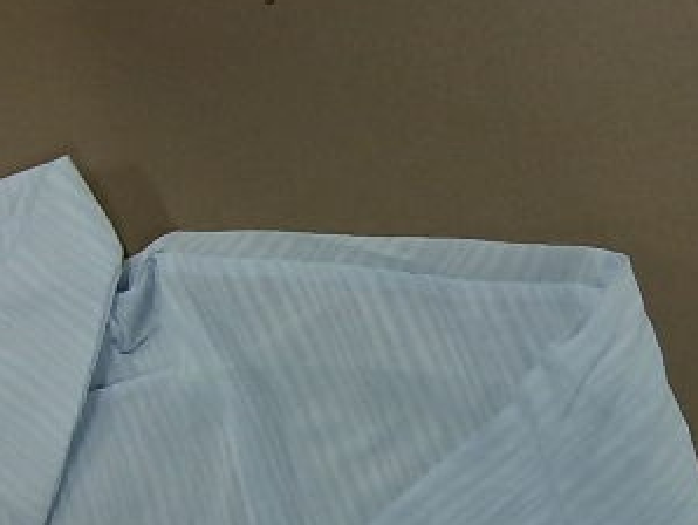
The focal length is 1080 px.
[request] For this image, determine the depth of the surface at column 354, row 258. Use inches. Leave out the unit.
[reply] 13.6
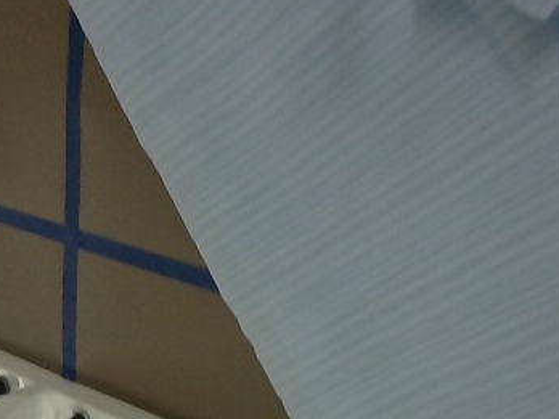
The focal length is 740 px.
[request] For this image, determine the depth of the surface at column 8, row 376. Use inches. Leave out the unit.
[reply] 16.1
